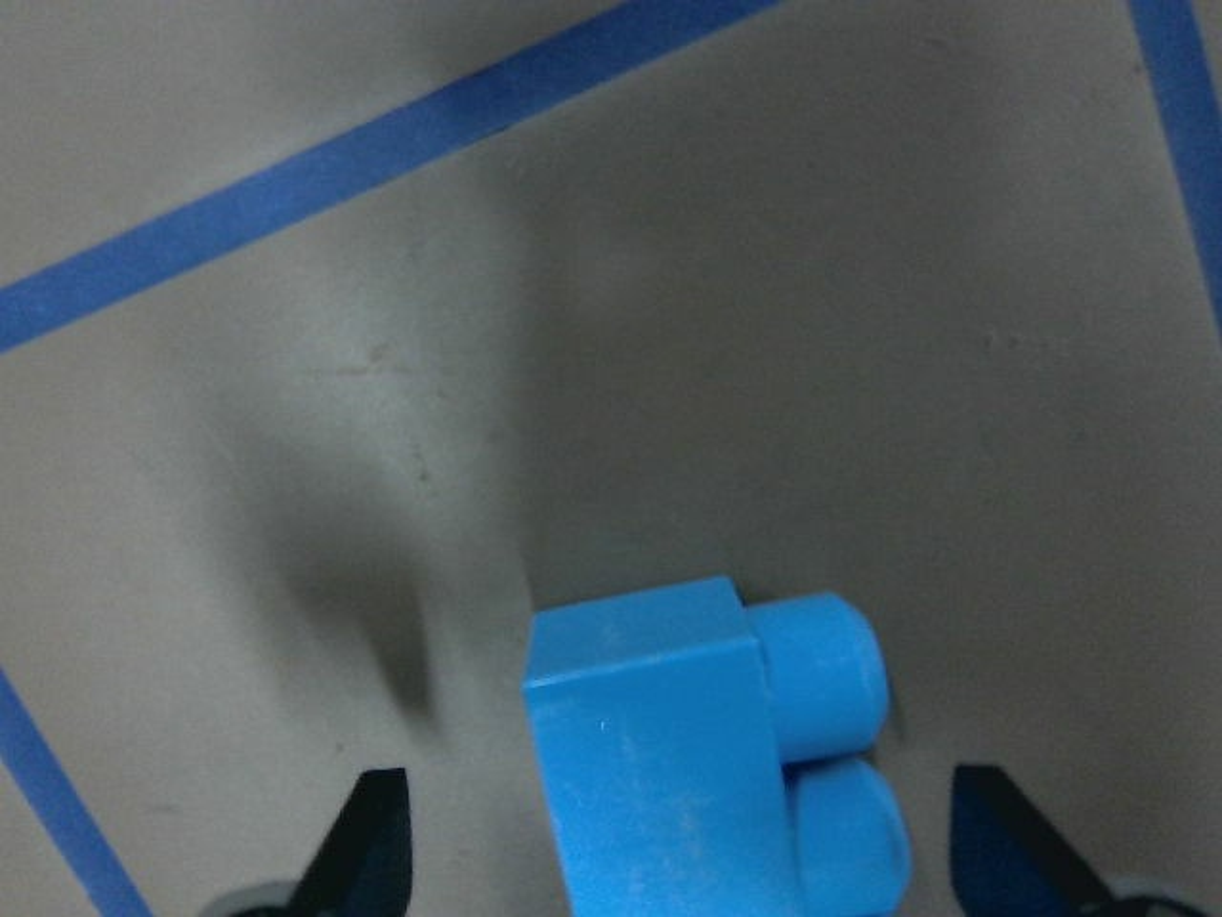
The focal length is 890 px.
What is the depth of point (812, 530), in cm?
16.4
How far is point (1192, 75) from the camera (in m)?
0.148
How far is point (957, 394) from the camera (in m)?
0.159
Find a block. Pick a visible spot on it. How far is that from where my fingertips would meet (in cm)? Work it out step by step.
Where the fingertips would meet: pixel (684, 779), depth: about 16.0 cm
Block: pixel (688, 744), depth: about 13.9 cm
Ahead = object depth - fingertip depth = 13.9 - 16.0 = -2.1 cm
Right of the fingertips: about -0.1 cm
Down from the fingertips: about -1.3 cm
Straight-line distance = sqrt(ahead^2 + right^2 + down^2) = sqrt((-2.1)^2 + (-0.1)^2 + (-1.3)^2) = 2.5 cm
